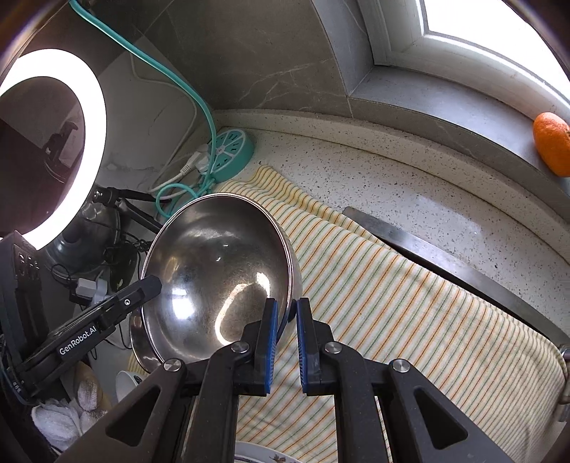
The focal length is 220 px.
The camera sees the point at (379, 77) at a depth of 0.21 m.
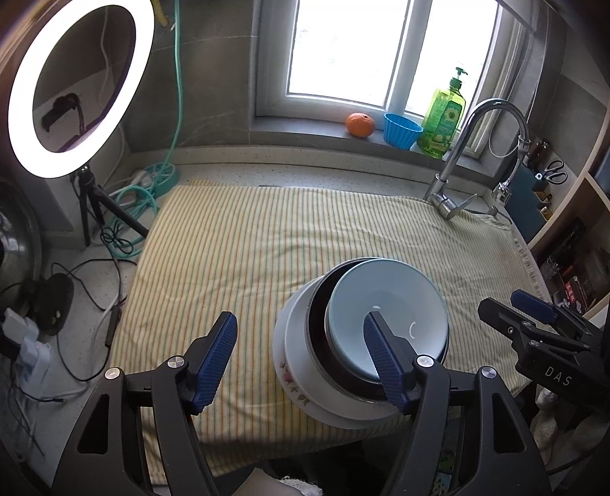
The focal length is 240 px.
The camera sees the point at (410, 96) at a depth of 0.54 m.
